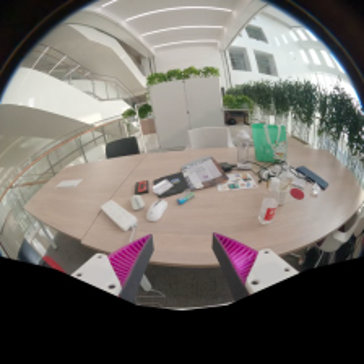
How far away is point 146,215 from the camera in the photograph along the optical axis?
0.532 metres

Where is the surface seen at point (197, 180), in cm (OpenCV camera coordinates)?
(7.5, 0.0, 73.3)

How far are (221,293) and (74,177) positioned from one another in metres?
1.748

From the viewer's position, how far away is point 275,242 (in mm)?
359

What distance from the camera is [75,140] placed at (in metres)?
2.674

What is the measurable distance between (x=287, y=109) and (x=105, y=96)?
205.32 inches

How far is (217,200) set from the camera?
597 mm

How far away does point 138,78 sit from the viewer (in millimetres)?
4528

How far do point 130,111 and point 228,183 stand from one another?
124.78 inches

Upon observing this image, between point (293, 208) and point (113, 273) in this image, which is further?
point (293, 208)

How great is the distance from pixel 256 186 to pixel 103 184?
0.930 metres

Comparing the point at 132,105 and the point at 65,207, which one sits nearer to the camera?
the point at 65,207

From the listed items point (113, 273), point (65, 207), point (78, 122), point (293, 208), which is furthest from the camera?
point (78, 122)

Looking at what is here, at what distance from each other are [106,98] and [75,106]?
5.329ft

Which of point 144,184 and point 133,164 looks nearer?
point 144,184

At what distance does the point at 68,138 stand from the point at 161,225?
3439 mm

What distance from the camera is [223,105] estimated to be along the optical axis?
8.972 ft

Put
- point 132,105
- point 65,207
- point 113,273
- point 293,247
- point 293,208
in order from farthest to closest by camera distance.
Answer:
1. point 132,105
2. point 65,207
3. point 293,208
4. point 293,247
5. point 113,273

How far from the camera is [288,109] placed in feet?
7.476

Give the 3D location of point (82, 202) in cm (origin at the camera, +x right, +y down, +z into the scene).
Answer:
(-60.6, 12.7, 68.7)

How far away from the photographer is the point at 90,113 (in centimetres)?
282.9

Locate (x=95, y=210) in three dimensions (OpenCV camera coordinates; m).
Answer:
(-0.448, 0.149, 0.613)

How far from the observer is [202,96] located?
260.5 cm
